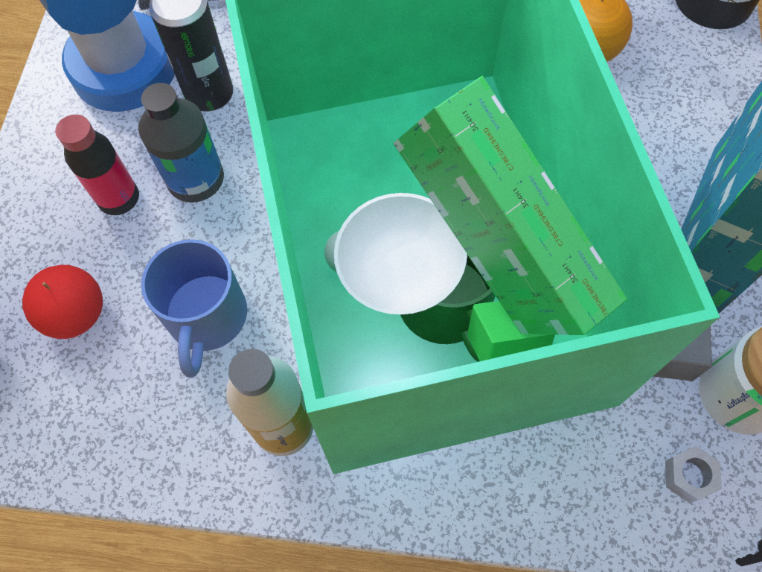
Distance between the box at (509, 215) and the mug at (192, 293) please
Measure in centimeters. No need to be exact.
36 cm.
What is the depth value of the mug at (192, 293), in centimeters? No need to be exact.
71 cm.
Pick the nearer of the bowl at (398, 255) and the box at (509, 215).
The box.
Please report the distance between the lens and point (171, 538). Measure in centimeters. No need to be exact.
131 cm.
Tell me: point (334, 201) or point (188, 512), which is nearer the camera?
Point (188, 512).
